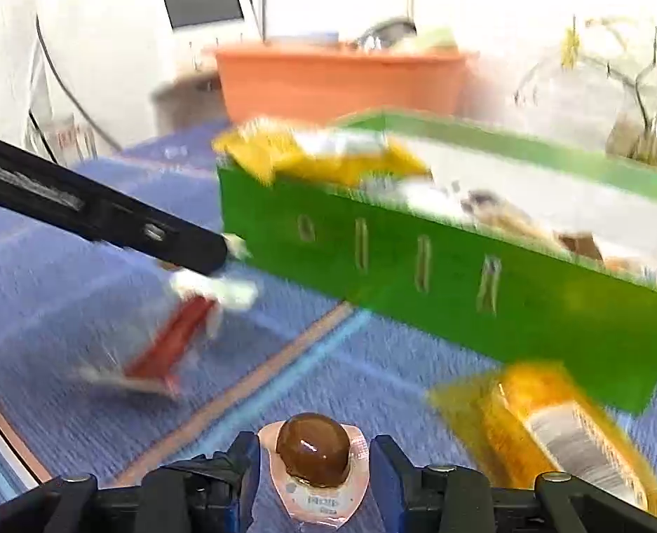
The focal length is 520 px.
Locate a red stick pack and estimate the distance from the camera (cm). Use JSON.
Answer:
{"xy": [167, 344], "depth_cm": 26.4}

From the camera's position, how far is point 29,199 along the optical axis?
0.459ft

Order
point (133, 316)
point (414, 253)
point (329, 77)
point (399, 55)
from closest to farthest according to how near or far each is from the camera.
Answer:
point (414, 253) < point (133, 316) < point (399, 55) < point (329, 77)

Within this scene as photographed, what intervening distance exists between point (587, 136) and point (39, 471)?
2.342 feet

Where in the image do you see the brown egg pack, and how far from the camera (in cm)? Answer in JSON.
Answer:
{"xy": [318, 463], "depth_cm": 12.8}

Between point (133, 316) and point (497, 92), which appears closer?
point (133, 316)

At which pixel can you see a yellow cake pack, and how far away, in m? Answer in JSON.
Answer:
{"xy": [560, 442], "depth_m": 0.159}

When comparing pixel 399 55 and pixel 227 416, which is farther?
pixel 399 55

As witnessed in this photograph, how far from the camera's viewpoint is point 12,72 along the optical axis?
953 mm

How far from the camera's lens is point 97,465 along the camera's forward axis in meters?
0.195

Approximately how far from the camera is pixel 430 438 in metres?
0.212

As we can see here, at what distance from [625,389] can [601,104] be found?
0.537 meters

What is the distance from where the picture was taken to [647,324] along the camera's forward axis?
0.646ft

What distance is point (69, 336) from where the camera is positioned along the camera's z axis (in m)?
0.278

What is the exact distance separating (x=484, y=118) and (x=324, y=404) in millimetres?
615

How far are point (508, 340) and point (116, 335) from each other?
0.211m

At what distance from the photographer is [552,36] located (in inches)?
24.25

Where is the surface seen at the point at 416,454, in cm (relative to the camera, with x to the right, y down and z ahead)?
(3.7, 7.7, 20.4)

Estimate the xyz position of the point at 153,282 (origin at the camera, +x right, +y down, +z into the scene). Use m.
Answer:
(-0.114, 0.009, 0.330)

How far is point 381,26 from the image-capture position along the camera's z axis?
0.552 meters
